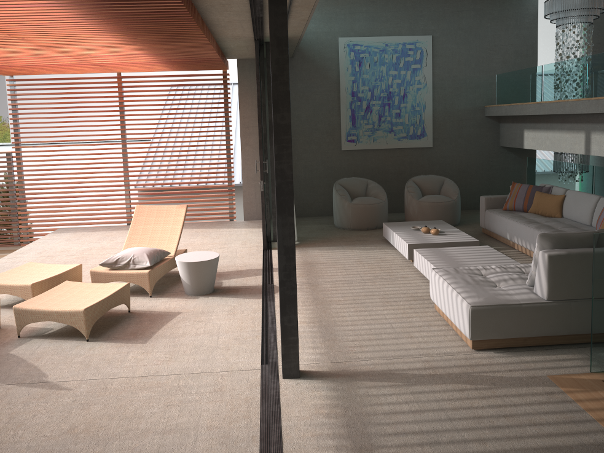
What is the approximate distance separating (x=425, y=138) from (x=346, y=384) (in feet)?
23.3

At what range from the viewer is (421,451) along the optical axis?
10.0ft

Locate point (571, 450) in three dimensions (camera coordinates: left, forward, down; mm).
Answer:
(-1437, 3015, 1189)

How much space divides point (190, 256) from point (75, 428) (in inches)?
106

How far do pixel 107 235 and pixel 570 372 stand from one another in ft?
24.4

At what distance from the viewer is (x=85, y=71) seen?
9095 millimetres

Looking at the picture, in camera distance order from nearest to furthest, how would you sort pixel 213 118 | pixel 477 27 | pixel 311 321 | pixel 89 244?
pixel 311 321, pixel 89 244, pixel 477 27, pixel 213 118

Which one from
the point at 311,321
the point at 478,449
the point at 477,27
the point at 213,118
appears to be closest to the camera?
the point at 478,449

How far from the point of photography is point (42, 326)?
5.14 metres

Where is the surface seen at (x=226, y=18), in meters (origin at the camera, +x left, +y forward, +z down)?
(0.84, 5.85, -2.30)

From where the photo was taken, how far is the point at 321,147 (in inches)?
394

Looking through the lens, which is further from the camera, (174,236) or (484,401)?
(174,236)

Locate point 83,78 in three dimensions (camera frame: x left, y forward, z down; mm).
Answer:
(3925, 9536, -2652)

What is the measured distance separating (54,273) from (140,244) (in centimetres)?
103

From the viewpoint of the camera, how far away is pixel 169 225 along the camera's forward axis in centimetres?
665

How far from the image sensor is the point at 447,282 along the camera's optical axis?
467 cm

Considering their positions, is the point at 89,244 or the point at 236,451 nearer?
the point at 236,451

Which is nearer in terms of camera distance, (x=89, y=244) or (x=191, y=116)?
(x=89, y=244)

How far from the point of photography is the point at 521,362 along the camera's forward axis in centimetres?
404

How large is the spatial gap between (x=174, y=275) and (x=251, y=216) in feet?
11.8

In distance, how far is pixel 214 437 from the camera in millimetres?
3275

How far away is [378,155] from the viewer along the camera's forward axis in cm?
1010

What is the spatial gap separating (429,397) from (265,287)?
2.73m
